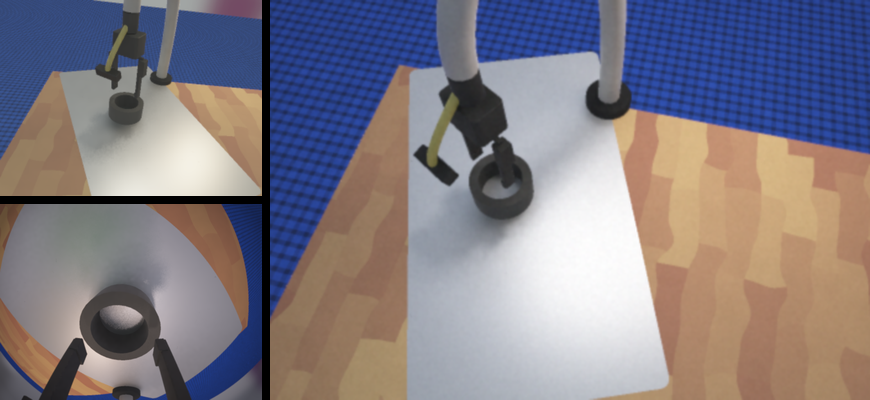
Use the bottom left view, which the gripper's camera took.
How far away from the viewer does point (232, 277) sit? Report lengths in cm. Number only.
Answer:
15.6
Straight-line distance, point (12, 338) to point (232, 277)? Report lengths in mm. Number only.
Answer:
683
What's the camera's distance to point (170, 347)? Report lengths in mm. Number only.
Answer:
207
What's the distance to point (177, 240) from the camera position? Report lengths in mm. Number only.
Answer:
142
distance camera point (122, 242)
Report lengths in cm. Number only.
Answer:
14.5
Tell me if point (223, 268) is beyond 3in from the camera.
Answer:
Yep.
